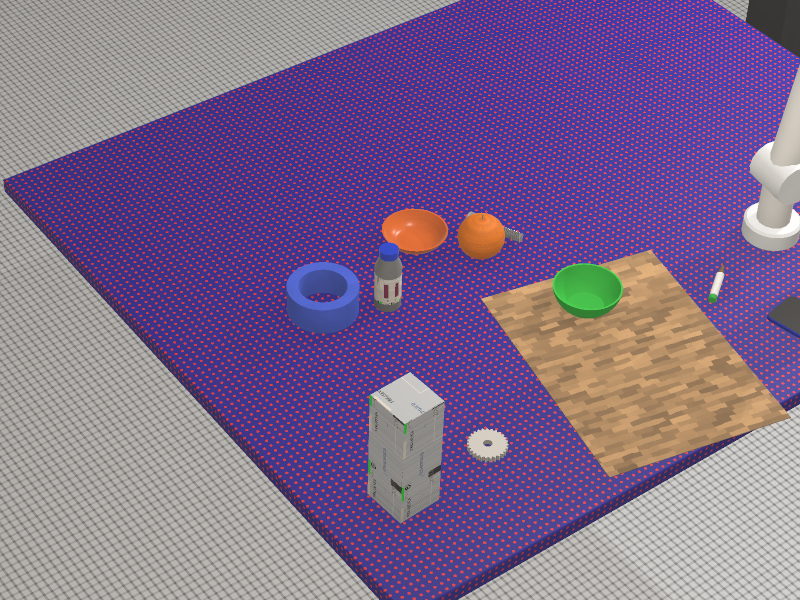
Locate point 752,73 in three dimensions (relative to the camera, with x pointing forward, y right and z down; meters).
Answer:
(3.500, 0.640, -0.411)

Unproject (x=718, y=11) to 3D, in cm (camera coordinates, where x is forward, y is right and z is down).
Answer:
(364.9, 60.3, -54.6)

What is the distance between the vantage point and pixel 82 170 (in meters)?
3.238

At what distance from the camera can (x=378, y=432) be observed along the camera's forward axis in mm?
2606

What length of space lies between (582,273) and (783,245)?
347 millimetres

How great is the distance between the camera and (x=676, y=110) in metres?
3.410

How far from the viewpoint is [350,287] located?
116.66 inches

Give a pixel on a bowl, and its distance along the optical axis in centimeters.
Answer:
(587, 290), 303.3 centimeters

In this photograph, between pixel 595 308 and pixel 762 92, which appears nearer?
pixel 595 308

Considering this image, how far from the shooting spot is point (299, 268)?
9.820 ft

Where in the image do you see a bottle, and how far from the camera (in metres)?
[388,278], 2.949 metres

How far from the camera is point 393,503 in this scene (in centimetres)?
266.1

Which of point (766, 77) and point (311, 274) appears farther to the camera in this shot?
point (766, 77)

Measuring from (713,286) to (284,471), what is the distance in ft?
2.533

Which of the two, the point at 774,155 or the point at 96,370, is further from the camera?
the point at 96,370

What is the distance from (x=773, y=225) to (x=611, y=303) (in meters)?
0.322

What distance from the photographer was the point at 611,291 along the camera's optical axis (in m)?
3.014

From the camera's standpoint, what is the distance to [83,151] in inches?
129.00

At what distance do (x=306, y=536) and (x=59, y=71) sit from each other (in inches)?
64.74
